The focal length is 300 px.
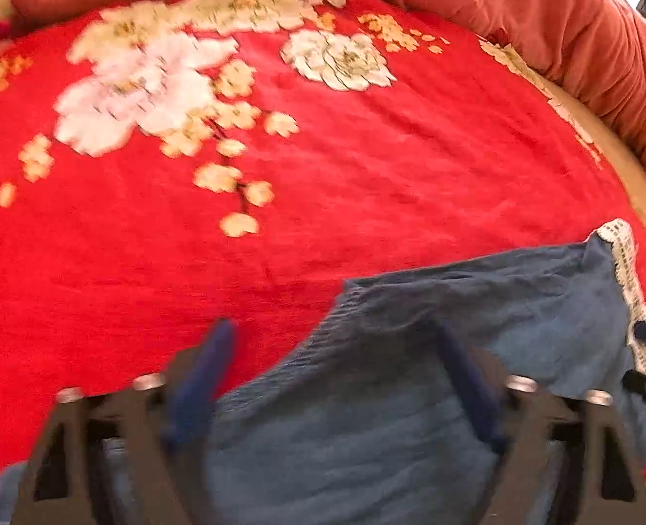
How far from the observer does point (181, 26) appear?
0.710ft

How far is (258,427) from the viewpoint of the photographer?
0.311ft

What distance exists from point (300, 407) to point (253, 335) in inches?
1.39

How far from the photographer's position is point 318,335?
11.0 centimetres

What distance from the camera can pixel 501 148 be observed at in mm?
221

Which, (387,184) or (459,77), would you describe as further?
(459,77)

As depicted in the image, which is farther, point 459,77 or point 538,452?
point 459,77

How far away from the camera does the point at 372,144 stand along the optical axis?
184 millimetres

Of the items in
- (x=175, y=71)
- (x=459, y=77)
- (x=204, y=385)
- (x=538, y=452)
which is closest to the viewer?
(x=538, y=452)

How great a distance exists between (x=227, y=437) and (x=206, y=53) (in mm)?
268

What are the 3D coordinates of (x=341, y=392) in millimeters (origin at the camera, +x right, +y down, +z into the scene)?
(7, 48, 105)

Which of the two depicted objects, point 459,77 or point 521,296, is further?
point 459,77

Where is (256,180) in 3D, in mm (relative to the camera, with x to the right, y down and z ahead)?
(-35, -43, 153)

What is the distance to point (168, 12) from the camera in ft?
0.76

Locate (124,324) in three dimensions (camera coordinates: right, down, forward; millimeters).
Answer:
(-86, 28, 110)

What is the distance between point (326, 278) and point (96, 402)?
0.10 metres

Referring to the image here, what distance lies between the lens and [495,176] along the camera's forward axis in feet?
0.66

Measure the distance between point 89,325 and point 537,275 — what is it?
0.23m

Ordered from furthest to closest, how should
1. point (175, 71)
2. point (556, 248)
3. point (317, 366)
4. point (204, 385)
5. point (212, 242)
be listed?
point (175, 71) > point (556, 248) > point (212, 242) > point (317, 366) > point (204, 385)

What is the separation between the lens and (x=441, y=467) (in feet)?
0.31

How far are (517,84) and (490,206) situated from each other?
26.6 centimetres

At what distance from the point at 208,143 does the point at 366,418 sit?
0.16 metres

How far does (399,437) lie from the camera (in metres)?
0.10
